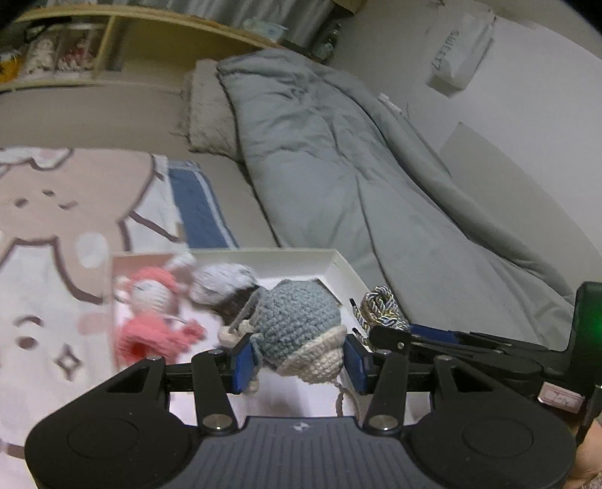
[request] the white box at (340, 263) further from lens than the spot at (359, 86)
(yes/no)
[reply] no
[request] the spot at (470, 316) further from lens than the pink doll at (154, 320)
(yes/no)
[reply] yes
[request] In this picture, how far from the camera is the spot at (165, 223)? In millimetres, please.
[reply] 353
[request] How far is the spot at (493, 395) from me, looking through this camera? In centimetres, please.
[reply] 6.1
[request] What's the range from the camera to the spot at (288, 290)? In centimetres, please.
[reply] 14.3
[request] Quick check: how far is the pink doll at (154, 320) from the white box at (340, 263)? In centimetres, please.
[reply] 28.0
